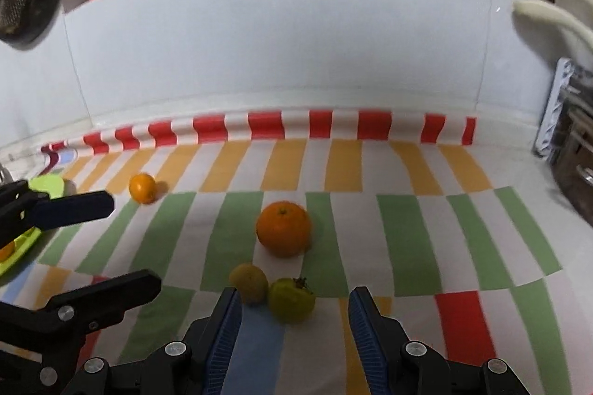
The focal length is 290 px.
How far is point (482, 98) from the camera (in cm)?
30.9
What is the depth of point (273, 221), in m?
0.203
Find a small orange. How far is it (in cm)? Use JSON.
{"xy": [142, 187], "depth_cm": 26.3}
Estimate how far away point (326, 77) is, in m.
0.321
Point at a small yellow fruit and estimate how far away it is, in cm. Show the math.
Location: (248, 283)
Opposite edges: (237, 266), (264, 301)
Apparent size = sqrt((264 - 237)^2 + (301 - 266)^2) = 44 px
Real size: about 2.9 cm
Distance from the camera = focal length * real size / apparent size = 290 * 2.9 / 44 = 19.1 cm
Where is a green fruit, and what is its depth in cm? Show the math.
Location: (290, 299)
Opposite edges: (267, 300), (315, 300)
Apparent size = 315 - 267 = 48 px
Real size: about 3.0 cm
Distance from the camera = focal length * real size / apparent size = 290 * 3.0 / 48 = 18.1 cm
